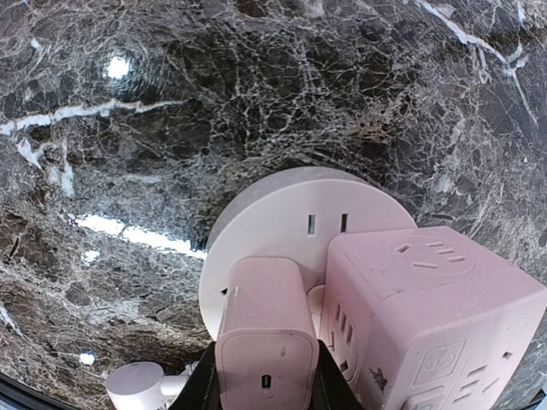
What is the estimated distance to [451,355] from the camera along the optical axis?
0.056 metres

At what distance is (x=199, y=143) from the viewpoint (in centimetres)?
12.2

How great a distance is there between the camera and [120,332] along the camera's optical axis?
146 mm

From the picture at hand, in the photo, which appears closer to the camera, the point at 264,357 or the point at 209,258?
the point at 264,357

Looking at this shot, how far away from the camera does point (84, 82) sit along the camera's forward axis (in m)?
0.109

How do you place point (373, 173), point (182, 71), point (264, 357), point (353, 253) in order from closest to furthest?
point (264, 357) < point (353, 253) < point (182, 71) < point (373, 173)

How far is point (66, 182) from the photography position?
12.0 centimetres

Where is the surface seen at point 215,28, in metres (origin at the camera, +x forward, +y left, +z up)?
(0.109, 0.021, 0.076)

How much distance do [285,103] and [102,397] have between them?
23.1 cm

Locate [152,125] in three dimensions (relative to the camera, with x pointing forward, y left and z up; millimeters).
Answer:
(118, 49, 35)

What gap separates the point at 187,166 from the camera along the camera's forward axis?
0.409 ft

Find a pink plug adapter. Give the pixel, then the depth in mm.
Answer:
[265,333], 68 mm

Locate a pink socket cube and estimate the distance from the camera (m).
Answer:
[427,307], 0.061 m

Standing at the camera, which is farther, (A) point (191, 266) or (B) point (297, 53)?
(A) point (191, 266)

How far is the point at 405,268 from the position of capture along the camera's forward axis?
3.15 inches

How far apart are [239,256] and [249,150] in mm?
46

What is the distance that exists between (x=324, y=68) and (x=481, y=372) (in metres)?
0.129

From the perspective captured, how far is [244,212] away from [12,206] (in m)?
0.134

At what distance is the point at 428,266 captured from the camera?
0.080 meters

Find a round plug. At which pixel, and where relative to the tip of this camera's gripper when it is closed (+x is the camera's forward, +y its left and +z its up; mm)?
(141,384), offset (37, 69, -47)
